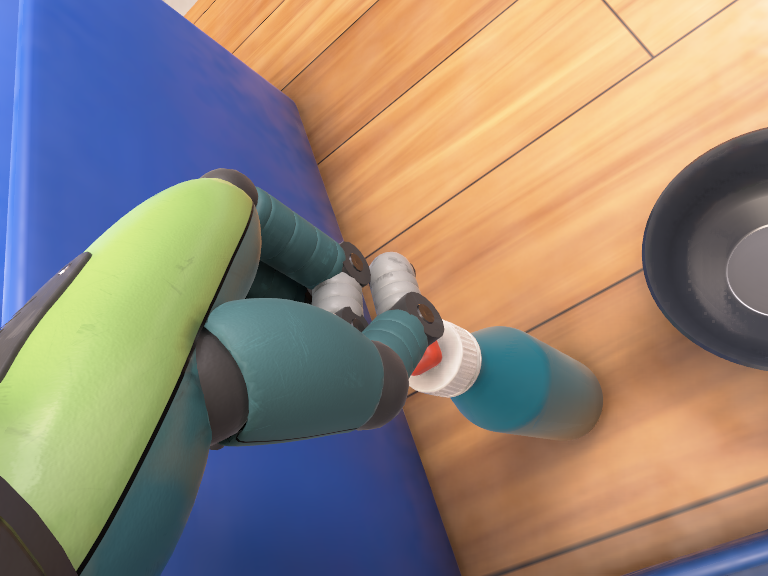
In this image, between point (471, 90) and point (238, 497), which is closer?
point (238, 497)

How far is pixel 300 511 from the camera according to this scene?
0.266 m

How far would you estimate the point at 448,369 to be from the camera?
0.205 m

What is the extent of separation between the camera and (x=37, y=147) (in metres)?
0.258

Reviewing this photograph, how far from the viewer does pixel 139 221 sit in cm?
11.1

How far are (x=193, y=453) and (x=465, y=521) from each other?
31.6cm

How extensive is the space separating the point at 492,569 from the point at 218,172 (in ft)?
1.022

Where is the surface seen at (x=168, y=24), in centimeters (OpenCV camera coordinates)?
(-17.6, -21.6, 44.1)

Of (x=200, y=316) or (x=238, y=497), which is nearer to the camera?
(x=200, y=316)

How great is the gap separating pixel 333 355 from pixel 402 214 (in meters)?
0.362

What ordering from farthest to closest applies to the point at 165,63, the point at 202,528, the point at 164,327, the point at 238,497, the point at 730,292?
the point at 165,63
the point at 730,292
the point at 238,497
the point at 202,528
the point at 164,327

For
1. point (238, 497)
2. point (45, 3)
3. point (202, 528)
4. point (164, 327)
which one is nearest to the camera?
point (164, 327)

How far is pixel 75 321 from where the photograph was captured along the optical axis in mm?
85

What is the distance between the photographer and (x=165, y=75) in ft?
1.288

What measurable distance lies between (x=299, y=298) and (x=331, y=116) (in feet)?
1.373

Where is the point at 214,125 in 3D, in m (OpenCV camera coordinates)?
(-0.129, -0.124, 0.410)

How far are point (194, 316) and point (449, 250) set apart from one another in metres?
0.341

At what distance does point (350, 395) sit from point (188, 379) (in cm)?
3.7

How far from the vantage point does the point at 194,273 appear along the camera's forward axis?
10.1 centimetres

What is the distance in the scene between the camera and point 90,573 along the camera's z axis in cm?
6.7

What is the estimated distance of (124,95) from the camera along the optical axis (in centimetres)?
33.8

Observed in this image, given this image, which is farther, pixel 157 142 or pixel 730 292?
pixel 157 142

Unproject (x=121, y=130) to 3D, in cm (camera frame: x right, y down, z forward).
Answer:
(-15.4, -9.2, 31.7)
